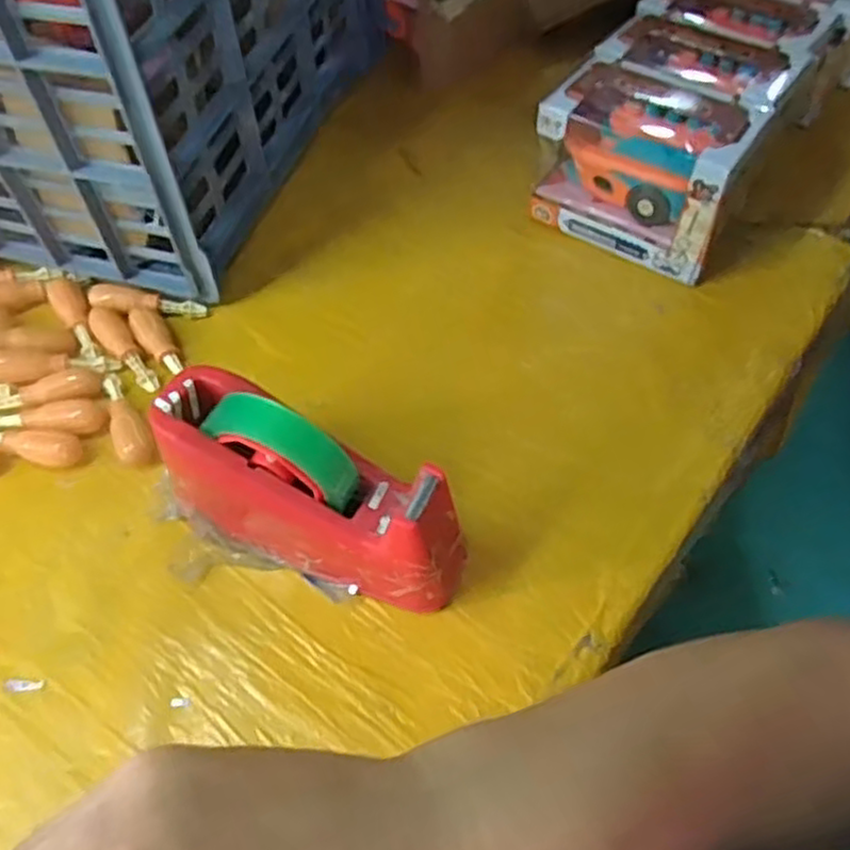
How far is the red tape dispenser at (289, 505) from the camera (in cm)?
47.3
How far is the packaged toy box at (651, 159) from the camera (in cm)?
65.2
